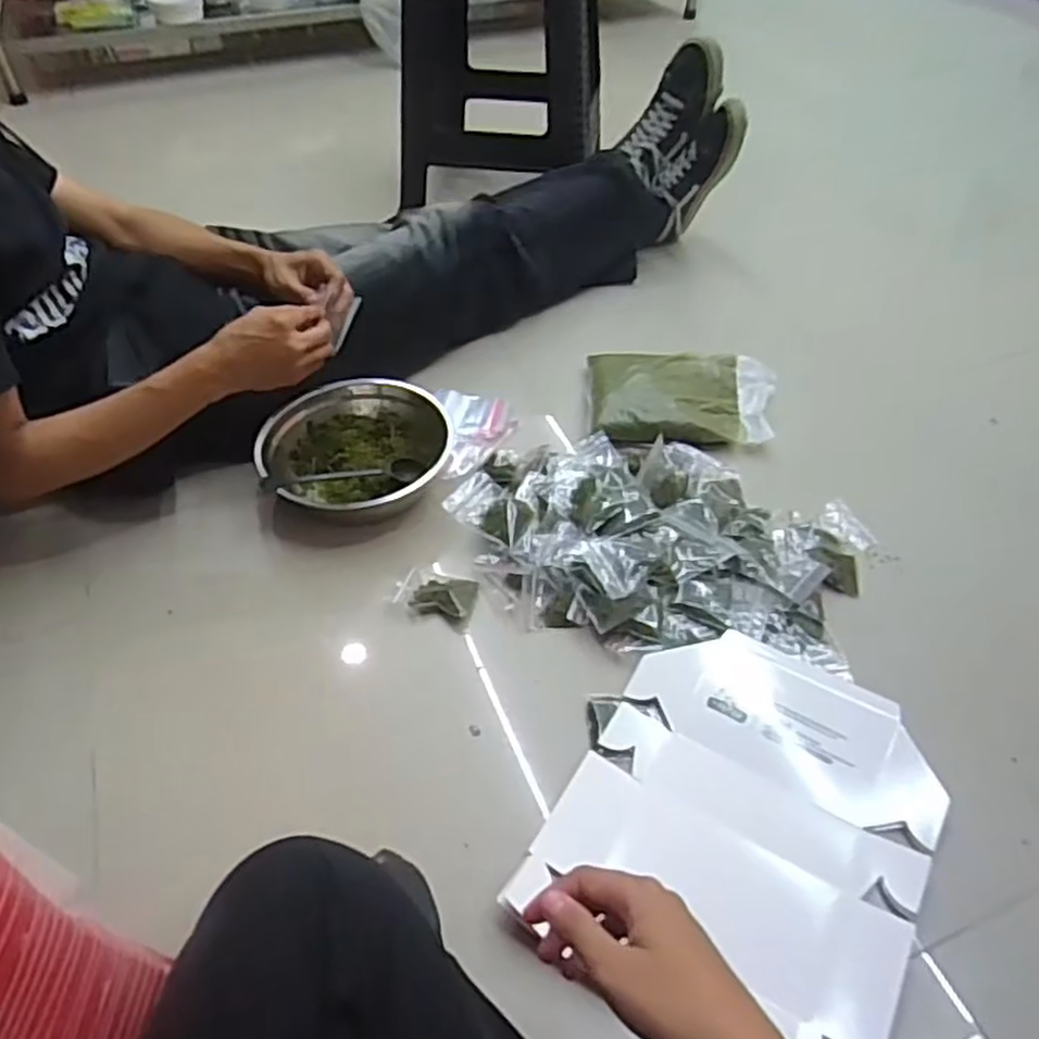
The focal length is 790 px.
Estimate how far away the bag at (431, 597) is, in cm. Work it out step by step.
Edge pixels: (399, 584), (473, 612)
Actual span ≈ 8.6 cm
Apparent span = √((473 - 399)² + (612 - 584)²) = 79 px
Distance = focal length × actual span / apparent span = 790 × 8.6 / 79 = 86.0 cm
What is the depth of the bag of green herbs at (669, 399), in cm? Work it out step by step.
Edge pixels: (587, 397), (769, 402)
Actual span ≈ 24.7 cm
Apparent span = √((769 - 587)² + (402 - 397)²) = 182 px
Distance = focal length × actual span / apparent span = 790 × 24.7 / 182 = 107.2 cm
